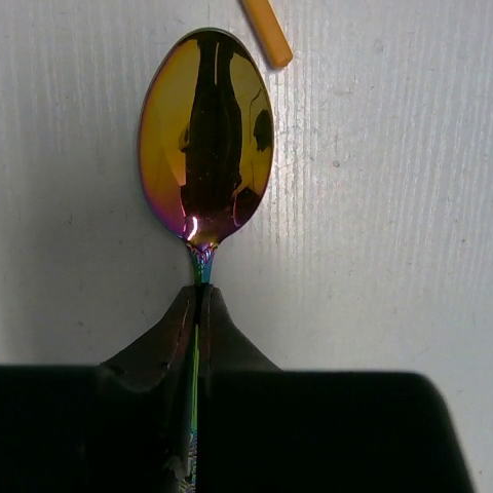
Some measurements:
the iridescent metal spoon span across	1.7 inches
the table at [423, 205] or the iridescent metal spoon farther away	the table
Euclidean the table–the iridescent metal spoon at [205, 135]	3.3 inches
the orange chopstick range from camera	5.0 inches
